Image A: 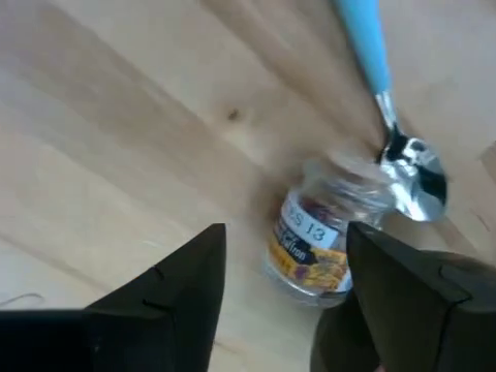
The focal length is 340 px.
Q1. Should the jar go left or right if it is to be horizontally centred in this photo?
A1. left

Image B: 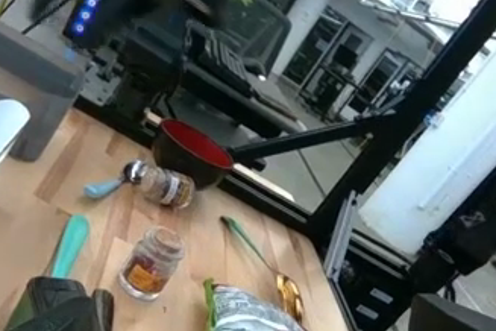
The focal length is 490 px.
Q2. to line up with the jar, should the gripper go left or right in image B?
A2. left

